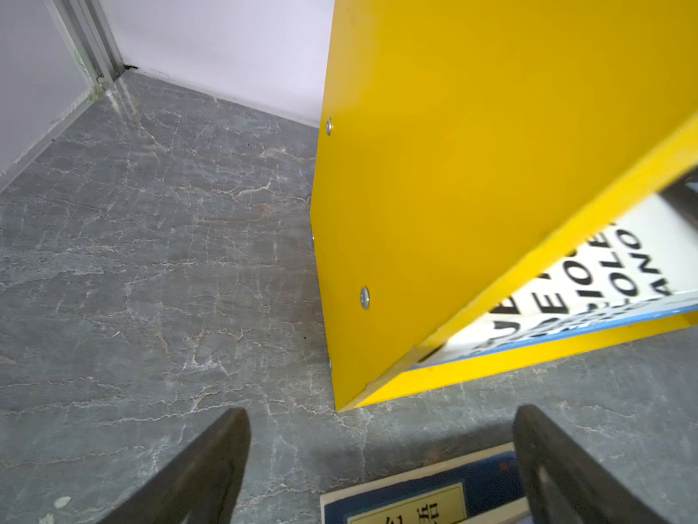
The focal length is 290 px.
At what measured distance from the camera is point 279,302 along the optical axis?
0.292 metres

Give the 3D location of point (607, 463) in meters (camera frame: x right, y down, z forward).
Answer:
(0.256, 0.187, 0.270)

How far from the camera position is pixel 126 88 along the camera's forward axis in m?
0.389

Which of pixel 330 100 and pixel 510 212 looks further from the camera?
pixel 330 100

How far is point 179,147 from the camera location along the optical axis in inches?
14.21

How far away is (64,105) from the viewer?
0.387 m

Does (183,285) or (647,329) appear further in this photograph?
(647,329)

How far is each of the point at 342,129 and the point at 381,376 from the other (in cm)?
13.7

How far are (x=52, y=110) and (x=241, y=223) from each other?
0.265 metres

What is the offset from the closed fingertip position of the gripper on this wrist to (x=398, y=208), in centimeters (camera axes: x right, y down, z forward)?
(1.1, -6.9, 1.5)

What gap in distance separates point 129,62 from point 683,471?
2.681ft

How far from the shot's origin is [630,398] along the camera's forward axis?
309 millimetres

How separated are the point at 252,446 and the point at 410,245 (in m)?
0.211

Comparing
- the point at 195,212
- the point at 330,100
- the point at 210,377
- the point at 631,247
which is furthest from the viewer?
the point at 195,212

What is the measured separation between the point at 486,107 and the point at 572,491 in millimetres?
84

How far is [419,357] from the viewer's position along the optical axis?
11.6 cm

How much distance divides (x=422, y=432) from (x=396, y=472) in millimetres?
37

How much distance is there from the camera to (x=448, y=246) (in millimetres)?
80

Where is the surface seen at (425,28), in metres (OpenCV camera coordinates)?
(0.023, -0.065, 0.085)

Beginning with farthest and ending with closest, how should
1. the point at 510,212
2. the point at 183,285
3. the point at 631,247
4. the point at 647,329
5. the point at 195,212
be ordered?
1. the point at 647,329
2. the point at 195,212
3. the point at 183,285
4. the point at 631,247
5. the point at 510,212

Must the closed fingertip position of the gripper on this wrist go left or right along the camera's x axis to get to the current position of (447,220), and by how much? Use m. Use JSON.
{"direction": "right", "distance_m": 0.019}

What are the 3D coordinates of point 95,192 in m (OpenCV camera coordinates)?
(-0.247, -0.064, 0.314)

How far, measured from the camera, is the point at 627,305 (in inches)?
4.97

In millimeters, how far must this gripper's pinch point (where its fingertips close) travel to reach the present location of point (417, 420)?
194

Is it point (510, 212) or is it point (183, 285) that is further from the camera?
point (183, 285)

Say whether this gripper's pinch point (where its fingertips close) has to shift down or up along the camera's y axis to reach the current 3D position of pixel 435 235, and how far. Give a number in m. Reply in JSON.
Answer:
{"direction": "up", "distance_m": 0.057}

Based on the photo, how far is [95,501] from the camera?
0.206 meters
